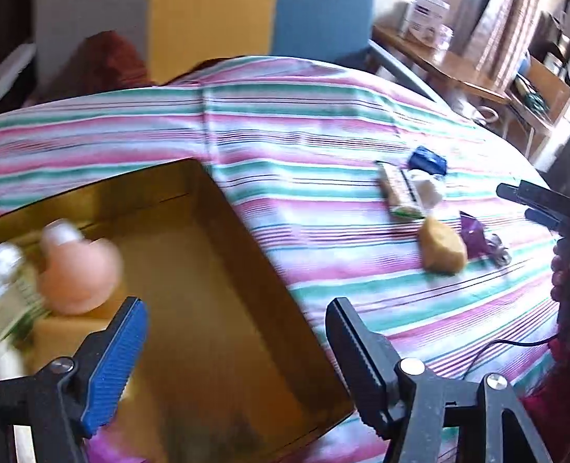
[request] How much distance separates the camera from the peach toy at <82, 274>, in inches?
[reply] 8.6in
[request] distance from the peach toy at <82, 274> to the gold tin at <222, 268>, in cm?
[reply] 13.1cm
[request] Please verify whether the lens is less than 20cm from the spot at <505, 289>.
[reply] Nope
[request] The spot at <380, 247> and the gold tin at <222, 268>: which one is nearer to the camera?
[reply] The gold tin at <222, 268>
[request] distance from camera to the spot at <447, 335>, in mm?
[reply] 308mm
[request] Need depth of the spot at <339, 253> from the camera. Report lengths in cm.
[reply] 34.6cm
